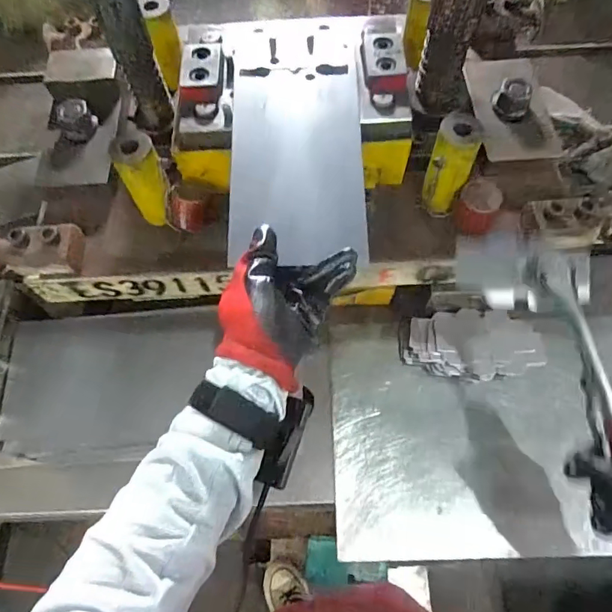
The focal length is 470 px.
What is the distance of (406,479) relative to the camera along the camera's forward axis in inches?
20.46

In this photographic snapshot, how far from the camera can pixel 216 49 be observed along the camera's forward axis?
48.2 centimetres

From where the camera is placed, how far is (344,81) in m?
0.47

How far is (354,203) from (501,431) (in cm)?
30.8

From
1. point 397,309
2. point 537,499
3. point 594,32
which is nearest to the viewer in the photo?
point 537,499

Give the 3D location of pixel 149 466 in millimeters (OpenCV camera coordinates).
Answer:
(-103, 106, 314)

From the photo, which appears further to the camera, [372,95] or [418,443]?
[418,443]

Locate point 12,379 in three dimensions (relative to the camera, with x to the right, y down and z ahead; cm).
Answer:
(-29.1, 7.3, 47.0)

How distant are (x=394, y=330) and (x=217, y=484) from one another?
330mm

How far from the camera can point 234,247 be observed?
408mm

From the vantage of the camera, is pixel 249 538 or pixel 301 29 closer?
pixel 301 29

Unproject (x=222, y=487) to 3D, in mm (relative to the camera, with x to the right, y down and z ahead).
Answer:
(-56, 120, 314)

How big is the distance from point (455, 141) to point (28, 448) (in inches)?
19.81

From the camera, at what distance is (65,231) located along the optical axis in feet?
1.52

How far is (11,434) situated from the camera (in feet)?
1.50

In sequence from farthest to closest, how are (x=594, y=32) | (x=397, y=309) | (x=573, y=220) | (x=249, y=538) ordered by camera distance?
1. (x=249, y=538)
2. (x=594, y=32)
3. (x=397, y=309)
4. (x=573, y=220)

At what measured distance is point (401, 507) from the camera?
1.663 ft

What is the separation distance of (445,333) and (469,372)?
5.0 cm

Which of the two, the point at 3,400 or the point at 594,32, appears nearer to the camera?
the point at 3,400

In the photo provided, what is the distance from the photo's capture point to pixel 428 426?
0.54 metres

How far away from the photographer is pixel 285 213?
1.399ft

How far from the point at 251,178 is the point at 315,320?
0.470 feet

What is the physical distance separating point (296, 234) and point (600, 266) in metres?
0.44
